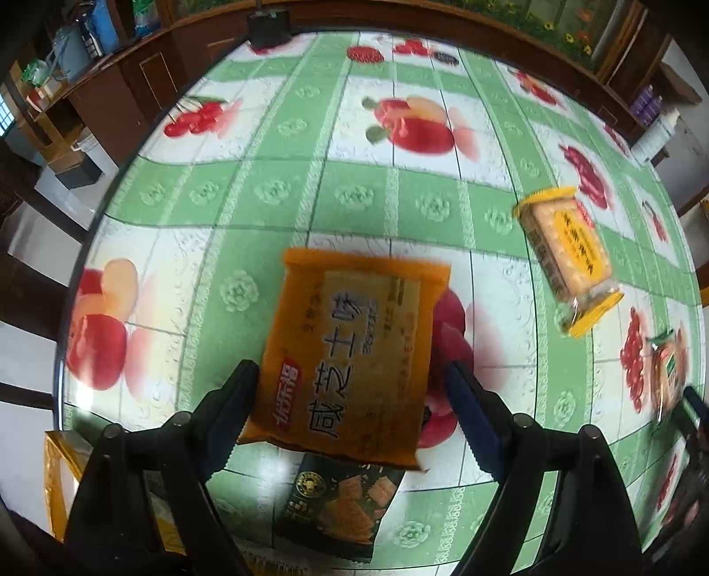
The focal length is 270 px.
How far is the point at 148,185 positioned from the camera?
0.15m

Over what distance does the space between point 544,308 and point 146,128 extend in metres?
0.36

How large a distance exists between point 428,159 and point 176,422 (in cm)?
20.1

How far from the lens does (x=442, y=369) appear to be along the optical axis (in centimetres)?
12.7

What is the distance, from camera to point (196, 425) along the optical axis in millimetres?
66

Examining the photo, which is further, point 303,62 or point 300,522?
point 303,62

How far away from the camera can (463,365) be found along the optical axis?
0.335 feet

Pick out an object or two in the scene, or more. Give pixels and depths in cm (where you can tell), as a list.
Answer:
- fruit-print tablecloth (355, 195): 15.6 cm
- yellow cracker pack (567, 257): 13.0 cm
- dark green packet (341, 505): 9.7 cm
- yellow box (58, 478)
- orange snack packet (355, 354): 10.5 cm

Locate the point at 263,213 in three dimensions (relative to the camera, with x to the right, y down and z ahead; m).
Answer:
(-0.052, -0.047, 0.150)

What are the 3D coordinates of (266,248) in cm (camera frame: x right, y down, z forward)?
(-4.7, -2.4, 14.3)

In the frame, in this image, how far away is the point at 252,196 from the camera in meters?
0.15

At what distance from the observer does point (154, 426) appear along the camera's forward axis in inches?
4.28

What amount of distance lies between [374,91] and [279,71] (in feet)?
0.36

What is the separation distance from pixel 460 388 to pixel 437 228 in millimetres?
95

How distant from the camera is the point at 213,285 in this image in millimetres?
135

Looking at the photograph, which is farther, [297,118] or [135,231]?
[297,118]

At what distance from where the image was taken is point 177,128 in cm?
17.2

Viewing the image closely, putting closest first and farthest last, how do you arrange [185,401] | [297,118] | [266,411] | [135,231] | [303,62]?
[266,411]
[185,401]
[135,231]
[297,118]
[303,62]
